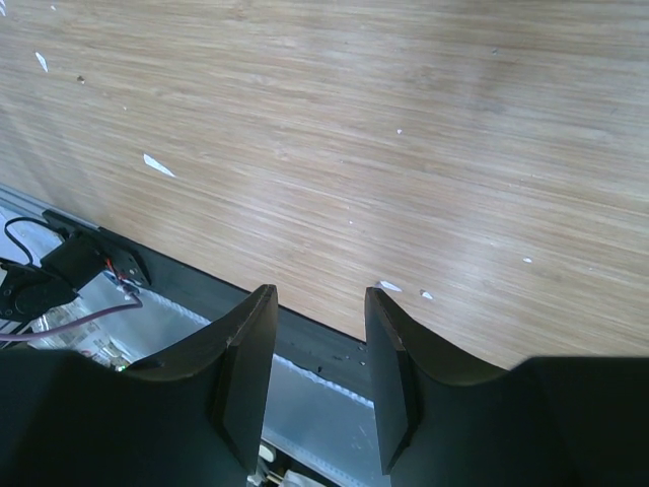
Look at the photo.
depth from camera for the spot at [459, 374]
[millimeters]
Answer:
Looks like 65 mm.
delta depth the spot at [238, 205] vs the spot at [582, 59]? [millimeters]
Answer:
By about 180 mm.
Depth estimate for the spot at [316, 289], please. [millimeters]
Answer:
The camera is 356 mm from the spot at [316, 289].
Please tell me the depth of the spot at [283, 33] as seen from the camera. [millimeters]
Answer:
The spot at [283, 33] sits about 205 mm away.
What distance is there between the spot at [316, 289] and the spot at [150, 283]? [millimeters]
Answer:
That's roughly 314 mm.
